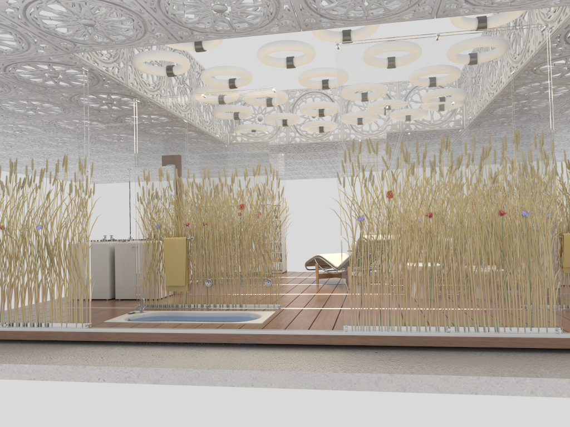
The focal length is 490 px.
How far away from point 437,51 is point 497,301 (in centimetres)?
221

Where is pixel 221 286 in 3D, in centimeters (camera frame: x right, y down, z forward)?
(-75, 87, 589)

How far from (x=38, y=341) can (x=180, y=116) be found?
2.97m

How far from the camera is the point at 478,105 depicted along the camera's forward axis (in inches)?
167

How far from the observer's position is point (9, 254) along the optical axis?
16.4ft

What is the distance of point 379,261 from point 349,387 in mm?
1155

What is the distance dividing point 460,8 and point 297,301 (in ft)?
12.6

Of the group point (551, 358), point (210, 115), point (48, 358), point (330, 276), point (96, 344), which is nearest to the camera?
point (551, 358)

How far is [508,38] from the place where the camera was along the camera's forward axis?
4211 millimetres

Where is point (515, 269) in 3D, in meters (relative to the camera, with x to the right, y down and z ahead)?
(1.94, 0.47, 4.15)

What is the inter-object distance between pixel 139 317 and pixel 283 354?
212 centimetres

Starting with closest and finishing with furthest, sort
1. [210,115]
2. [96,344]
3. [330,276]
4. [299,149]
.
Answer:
1. [96,344]
2. [210,115]
3. [330,276]
4. [299,149]

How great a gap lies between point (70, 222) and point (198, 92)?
3.30 m

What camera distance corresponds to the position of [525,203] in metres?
4.15

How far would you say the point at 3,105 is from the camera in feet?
16.6

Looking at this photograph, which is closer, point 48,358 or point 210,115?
point 48,358

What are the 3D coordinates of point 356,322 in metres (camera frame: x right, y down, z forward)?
(0.63, 0.96, 4.37)

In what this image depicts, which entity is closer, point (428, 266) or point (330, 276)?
point (428, 266)

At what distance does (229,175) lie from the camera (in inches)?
233

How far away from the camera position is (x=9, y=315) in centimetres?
498

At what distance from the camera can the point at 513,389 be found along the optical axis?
3494mm

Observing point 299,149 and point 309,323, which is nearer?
point 309,323

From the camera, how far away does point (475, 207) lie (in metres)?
4.22
